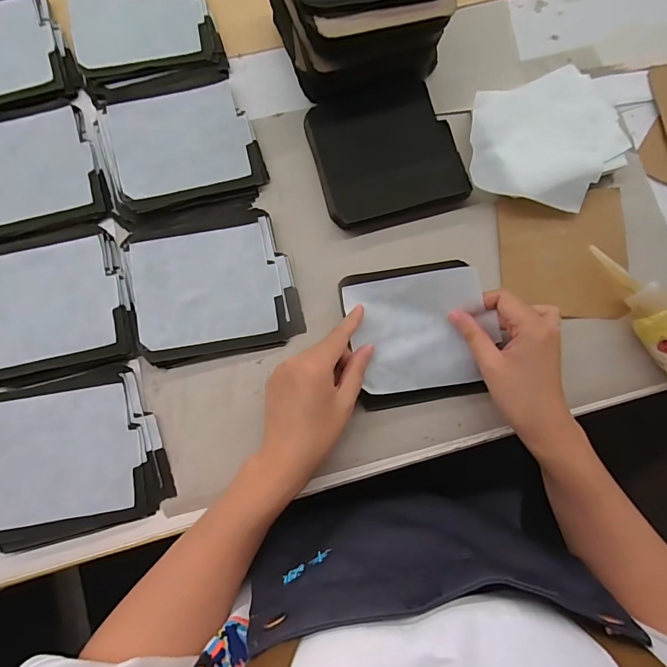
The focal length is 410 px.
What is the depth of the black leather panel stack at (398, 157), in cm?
42.1
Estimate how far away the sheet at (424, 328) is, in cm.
37.8
